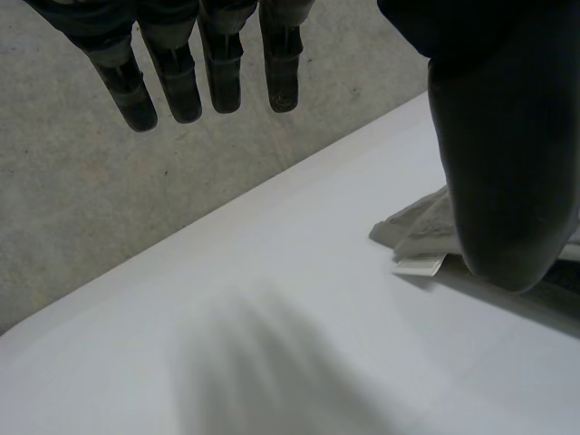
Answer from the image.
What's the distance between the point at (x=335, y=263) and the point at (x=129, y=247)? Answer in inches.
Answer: 15.2 inches.
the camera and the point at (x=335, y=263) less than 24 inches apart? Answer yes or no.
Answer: Yes.
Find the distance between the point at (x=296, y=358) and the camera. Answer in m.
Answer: 0.311 metres.
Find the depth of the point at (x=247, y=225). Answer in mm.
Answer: 551 millimetres.
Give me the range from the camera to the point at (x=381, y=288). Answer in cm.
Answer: 35.4 centimetres.
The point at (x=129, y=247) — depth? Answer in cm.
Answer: 61.0 centimetres.
